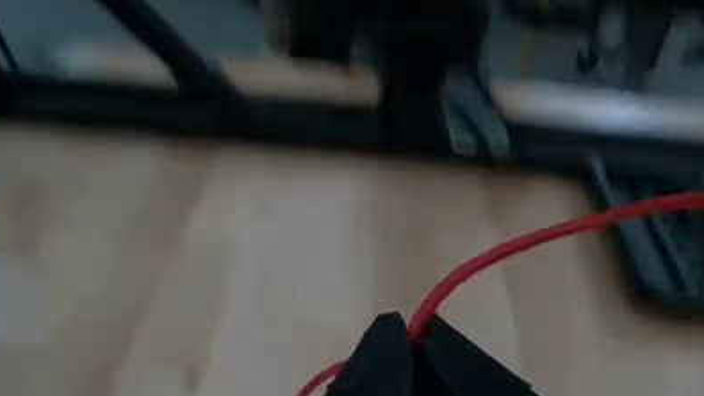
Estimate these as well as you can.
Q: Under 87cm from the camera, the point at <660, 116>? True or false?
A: true
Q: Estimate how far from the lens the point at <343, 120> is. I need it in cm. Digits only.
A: 50.3
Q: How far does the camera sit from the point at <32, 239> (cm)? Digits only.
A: 37.0
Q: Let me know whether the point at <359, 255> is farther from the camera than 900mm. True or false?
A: false
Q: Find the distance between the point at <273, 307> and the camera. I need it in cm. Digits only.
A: 33.8
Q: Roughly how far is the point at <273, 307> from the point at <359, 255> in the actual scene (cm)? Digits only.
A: 7.3
